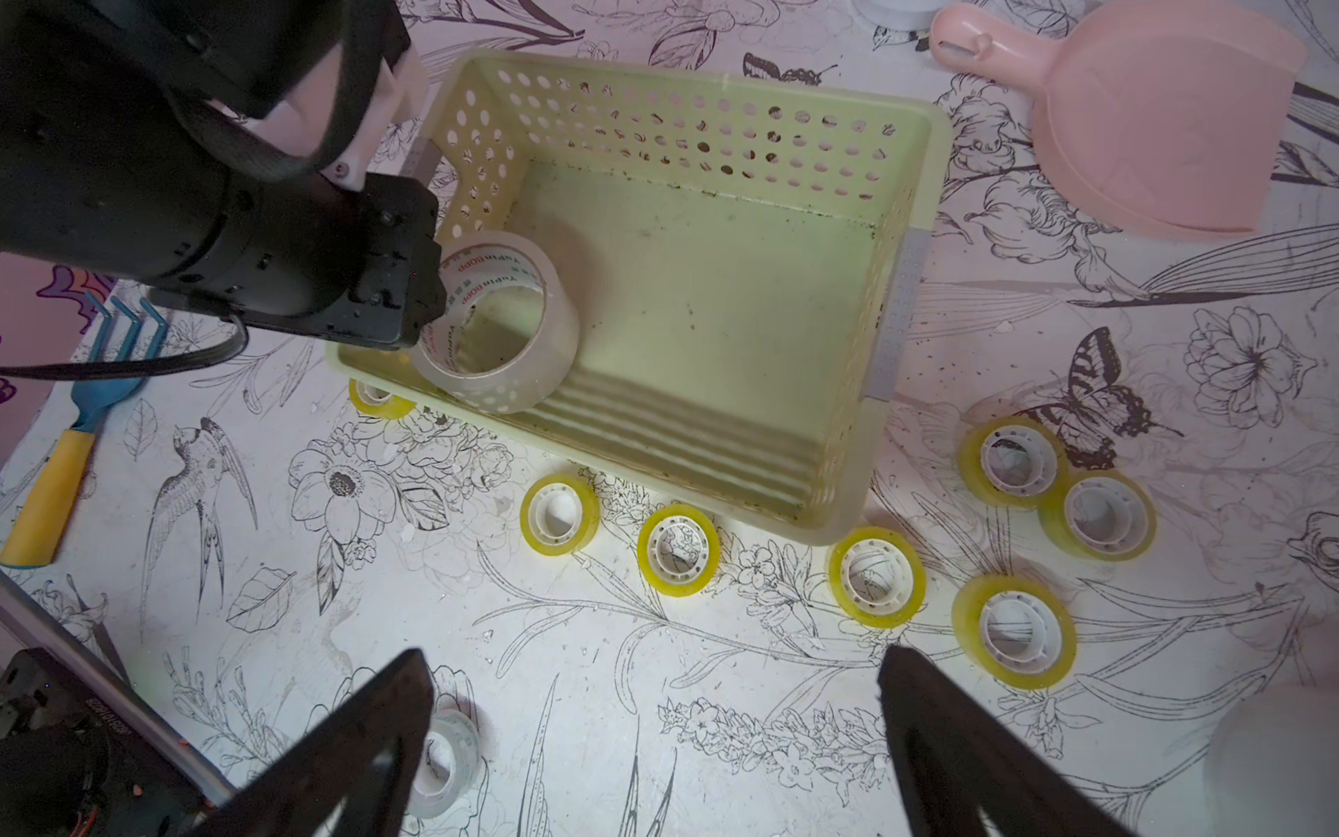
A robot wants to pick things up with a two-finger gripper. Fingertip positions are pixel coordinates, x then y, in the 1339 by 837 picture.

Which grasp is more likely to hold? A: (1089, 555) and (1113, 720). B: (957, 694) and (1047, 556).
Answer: B

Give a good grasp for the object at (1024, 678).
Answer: [[992, 700], [1019, 557]]

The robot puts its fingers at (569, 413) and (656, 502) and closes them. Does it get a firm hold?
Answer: No

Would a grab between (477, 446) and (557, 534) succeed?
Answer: No

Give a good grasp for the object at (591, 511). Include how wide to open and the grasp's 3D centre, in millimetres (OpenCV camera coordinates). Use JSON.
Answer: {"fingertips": [[557, 575], [570, 460]], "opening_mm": 67, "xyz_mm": [-59, 62, 301]}

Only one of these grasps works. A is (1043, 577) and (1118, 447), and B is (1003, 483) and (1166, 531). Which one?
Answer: A

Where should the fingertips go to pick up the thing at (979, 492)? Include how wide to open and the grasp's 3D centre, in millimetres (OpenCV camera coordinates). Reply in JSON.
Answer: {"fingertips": [[997, 551], [1091, 425]], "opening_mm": 84, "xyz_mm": [210, 39, 254]}

